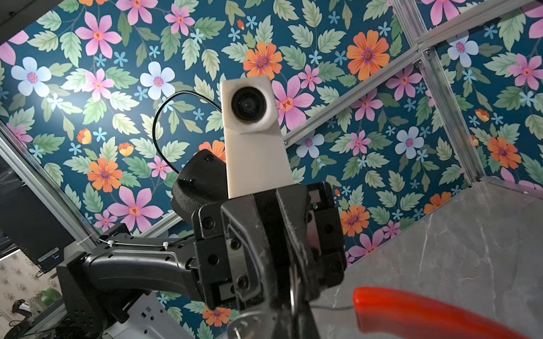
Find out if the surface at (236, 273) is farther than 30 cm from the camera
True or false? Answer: False
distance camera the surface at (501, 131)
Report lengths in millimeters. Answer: Around 532 mm
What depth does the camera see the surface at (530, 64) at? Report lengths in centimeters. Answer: Around 40.3 cm
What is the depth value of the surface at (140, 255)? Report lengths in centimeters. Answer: Around 31.5 cm
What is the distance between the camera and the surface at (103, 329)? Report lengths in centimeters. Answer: Around 36.2 cm
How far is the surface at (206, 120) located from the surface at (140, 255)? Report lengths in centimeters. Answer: Around 42.8 cm
